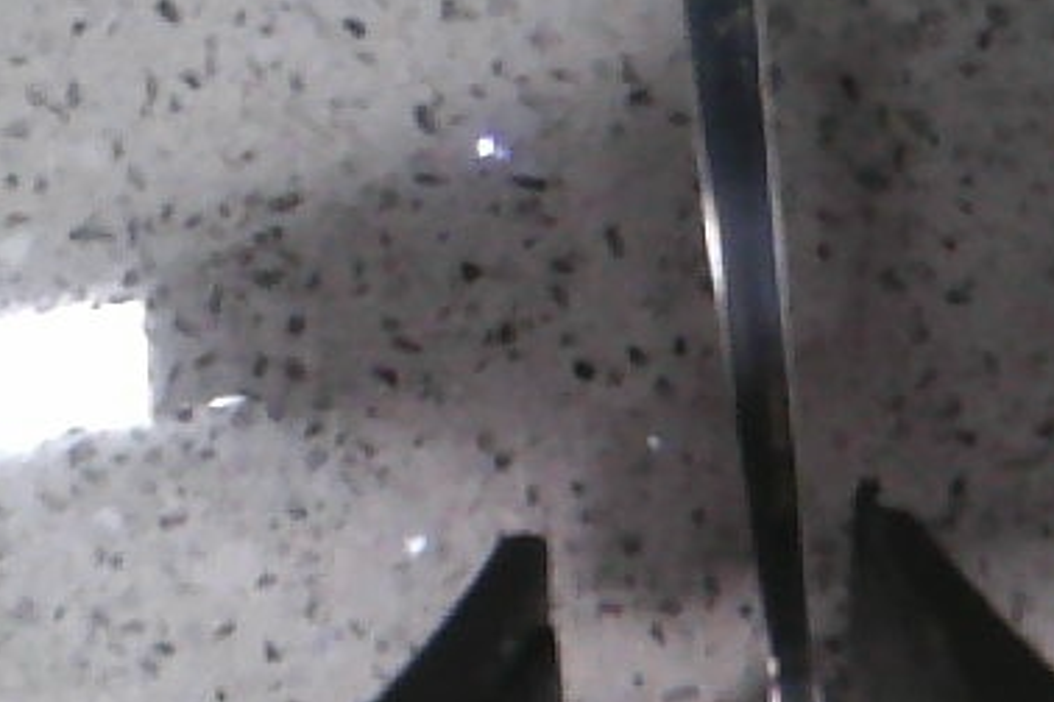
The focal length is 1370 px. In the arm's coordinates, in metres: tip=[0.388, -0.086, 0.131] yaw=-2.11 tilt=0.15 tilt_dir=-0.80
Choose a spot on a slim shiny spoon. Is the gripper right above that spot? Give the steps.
Slim shiny spoon: at (745, 316)
Where the gripper would land: (705, 518)
Gap right in the image ≈ 0.004 m
Gap up in the image ≈ 0.021 m
Image right, in the arm's axes = (cos(yaw), sin(yaw)) = (cos(-2.11), sin(-2.11)) = (-0.513, -0.858)
Image up, in the arm's axes = (-sin(yaw), cos(yaw)) = (0.858, -0.513)
Move = gap right × image right + gap up × image up = 0.004 × (-0.513, -0.858) + 0.021 × (0.858, -0.513) = (0.016, -0.014) m
New position = tip + move = (0.388, -0.086) + (0.016, -0.014) = (0.404, -0.100) m
Distance to move = √(0.016² + (-0.014)²) = 0.021 m
Lined up (within 0.02 m)? 0.021 ≥ 0.02, so no
